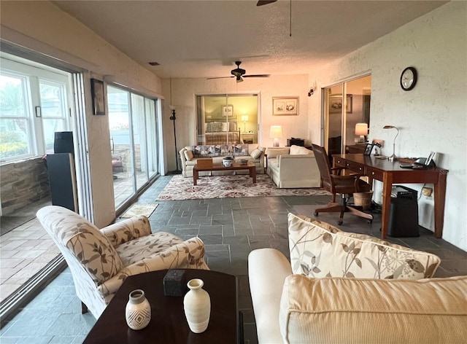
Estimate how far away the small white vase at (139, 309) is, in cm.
116.0
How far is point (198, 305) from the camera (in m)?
1.139
